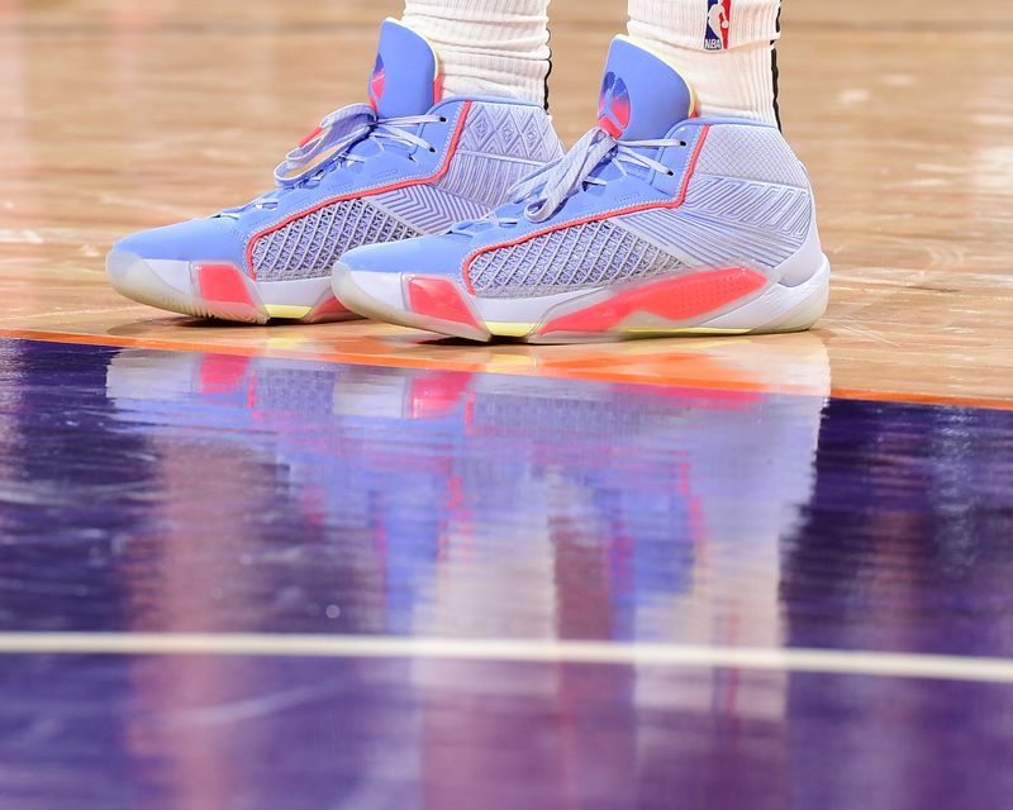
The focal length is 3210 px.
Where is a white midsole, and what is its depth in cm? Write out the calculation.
Position in the image: (575, 300)
Edges: (351, 277), (822, 304)
Span in the image = √((822 - 351)² + (304 - 277)²) = 472 px
True span ≈ 31.5 cm
Distance = focal length × true span / span in the image = 3210 × 31.5 / 472 = 214.2 cm
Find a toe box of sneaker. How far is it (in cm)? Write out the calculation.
Position in the image: (189, 242)
Edges: (113, 246), (243, 242)
Span in the image = √((243 - 113)² + (246 - 242)²) = 130 px
True span ≈ 8.8 cm
Distance = focal length × true span / span in the image = 3210 × 8.8 / 130 = 217.3 cm
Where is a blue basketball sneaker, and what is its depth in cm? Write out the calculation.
Position in the image: (619, 234)
Edges: (338, 295), (809, 193)
Span in the image = √((809 - 338)² + (295 - 193)²) = 482 px
True span ≈ 32.0 cm
Distance = focal length × true span / span in the image = 3210 × 32.0 / 482 = 213.1 cm
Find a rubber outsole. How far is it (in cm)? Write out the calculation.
Position in the image: (595, 309)
Edges: (341, 301), (823, 305)
Span in the image = √((823 - 341)² + (305 - 301)²) = 482 px
True span ≈ 31.9 cm
Distance = focal length × true span / span in the image = 3210 × 31.9 / 482 = 212.4 cm
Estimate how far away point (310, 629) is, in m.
1.51
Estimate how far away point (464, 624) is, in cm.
151.9
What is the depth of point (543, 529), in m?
1.66
